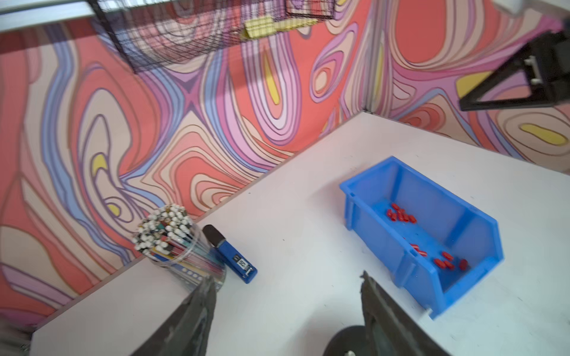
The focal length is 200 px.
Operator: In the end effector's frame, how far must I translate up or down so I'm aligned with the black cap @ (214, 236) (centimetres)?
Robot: The up/down offset of the black cap @ (214, 236) from the tool axis, in the gripper's own frame, is 22.7 centimetres down.
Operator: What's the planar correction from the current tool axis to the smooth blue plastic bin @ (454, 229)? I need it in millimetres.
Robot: Move 324 millimetres to the right and 173 millimetres down.
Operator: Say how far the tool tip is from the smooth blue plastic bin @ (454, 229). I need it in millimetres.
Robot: Around 437 millimetres, I'd say.
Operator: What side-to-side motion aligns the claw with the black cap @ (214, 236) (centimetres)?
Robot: My estimate is 15.9 centimetres to the left.
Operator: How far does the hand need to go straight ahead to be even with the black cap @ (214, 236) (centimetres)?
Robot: I'd say 27.5 centimetres.
